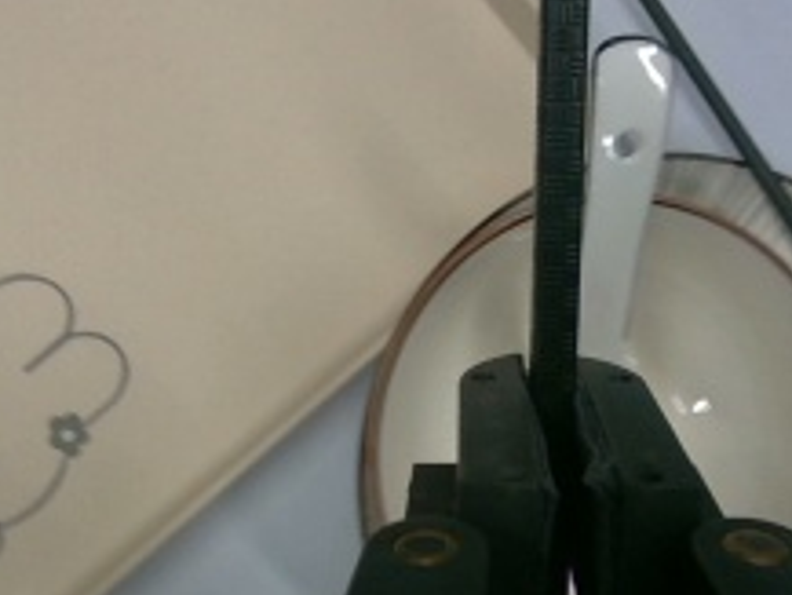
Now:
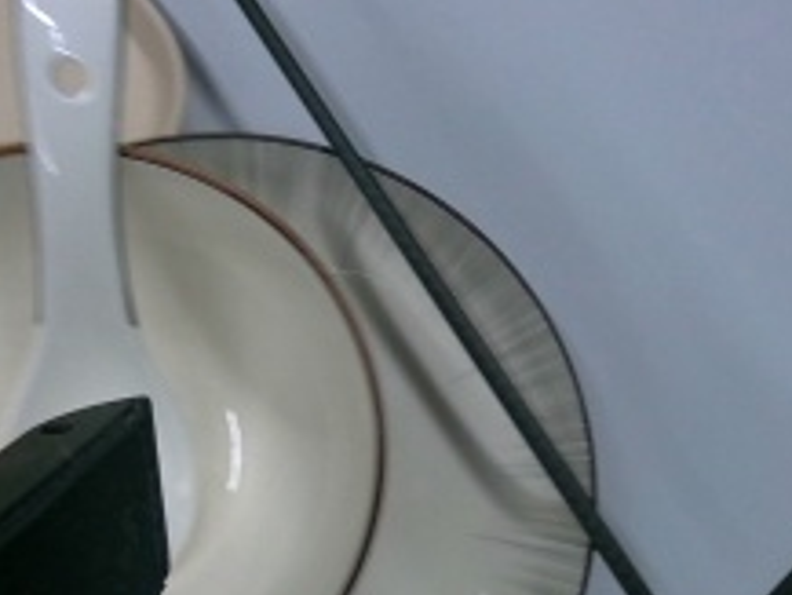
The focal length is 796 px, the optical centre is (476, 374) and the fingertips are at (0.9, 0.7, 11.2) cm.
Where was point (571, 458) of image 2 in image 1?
out of view
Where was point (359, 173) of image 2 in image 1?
[772, 179]
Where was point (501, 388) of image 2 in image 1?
out of view
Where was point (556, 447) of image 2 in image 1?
out of view
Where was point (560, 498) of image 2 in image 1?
out of view
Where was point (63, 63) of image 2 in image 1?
[627, 134]
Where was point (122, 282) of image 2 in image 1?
[628, 306]
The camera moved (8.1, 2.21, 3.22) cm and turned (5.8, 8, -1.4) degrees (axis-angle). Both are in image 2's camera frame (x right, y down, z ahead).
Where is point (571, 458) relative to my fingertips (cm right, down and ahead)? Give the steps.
Same point in image 1: out of view, so can't triangulate
Depth by eye ≈ 22.1 cm
Right of the camera = (x - centre x) * depth / focal length = (571 - 476) * 22.1 / 796 = 2.6 cm
Down from the camera = (y - centre y) * depth / focal length = (458 - 374) * 22.1 / 796 = 2.3 cm
Offset = (right, down, depth) - fingertips = (2.6, 2.3, 22.1) - (0.9, 0.7, 11.2) = (1.7, 1.6, 10.9) cm
Is that point where the fingertips would close? no
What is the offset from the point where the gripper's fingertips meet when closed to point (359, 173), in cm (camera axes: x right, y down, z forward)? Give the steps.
Same point in image 1: (772, 179)
Lens distortion: small
Corrected for the turn = (772, 179) rotated by (-5.8, -8, 1.4) degrees = (650, 274)
Disparity in x = 650 - 359 = 291 px
Pixels from centre = 650 - 476 = 174 px
Depth = (focal length * move right - pixels from centre * move ahead) / disparity = (796 * 8.1 - 174 * 3.22) / 291 = (6447.6 - 560.28) / 291 = 5887.32 / 291 = 20.2 cm
Right of the camera = (x - centre x) * depth / focal length = (359 - 476) * 20.2 / 796 = -3.0 cm
Down from the camera = (y - centre y) * depth / focal length = (173 - 374) * 20.2 / 796 = -5.1 cm
Offset = (right, down, depth) - fingertips = (-3.0, -5.1, 20.2) - (0.9, 0.7, 11.2) = (-3.9, -5.8, 9.0) cm
Is that point where the fingertips would close? no
